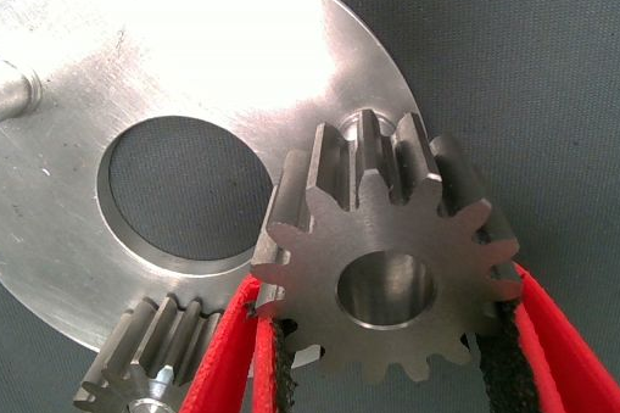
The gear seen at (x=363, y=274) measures 42 mm across.
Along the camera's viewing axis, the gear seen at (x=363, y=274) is 81 mm out.
